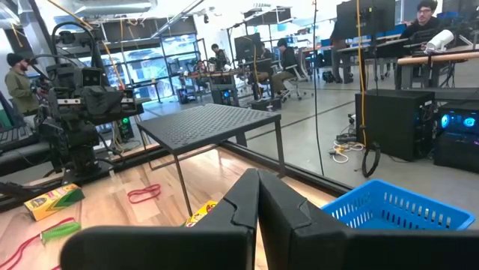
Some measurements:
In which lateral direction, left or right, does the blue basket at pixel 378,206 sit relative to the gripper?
right
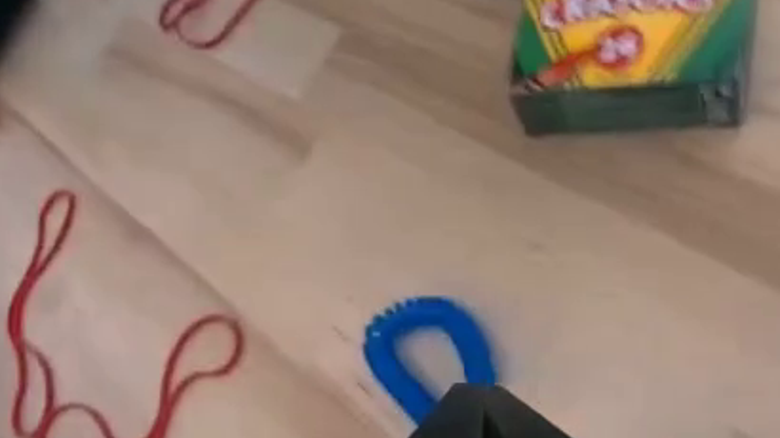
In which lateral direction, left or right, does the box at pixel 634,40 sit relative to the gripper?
right
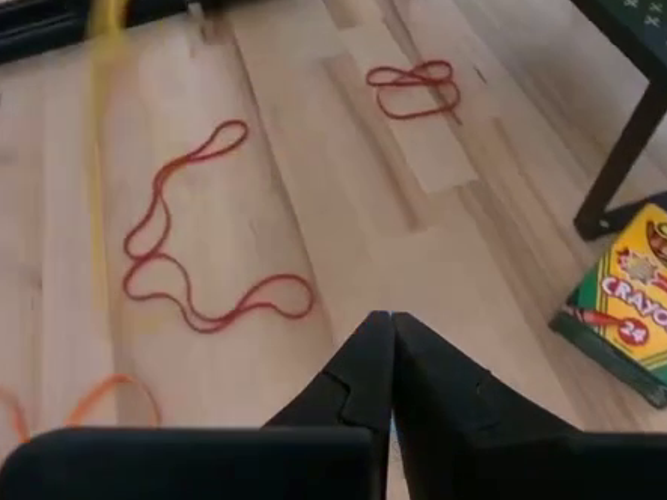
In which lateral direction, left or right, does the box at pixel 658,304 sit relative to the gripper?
right
